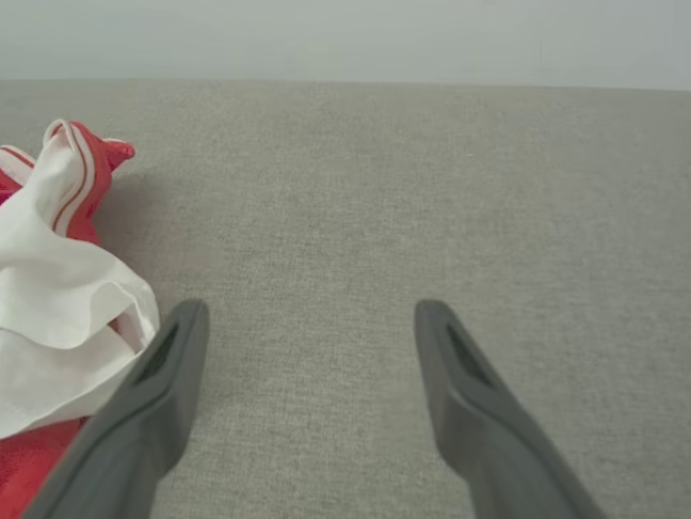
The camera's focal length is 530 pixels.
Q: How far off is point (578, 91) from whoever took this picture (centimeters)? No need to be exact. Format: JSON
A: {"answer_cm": 44}
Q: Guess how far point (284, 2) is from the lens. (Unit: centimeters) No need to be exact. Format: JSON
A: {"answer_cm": 57}
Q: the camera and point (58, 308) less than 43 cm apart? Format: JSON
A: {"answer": true}
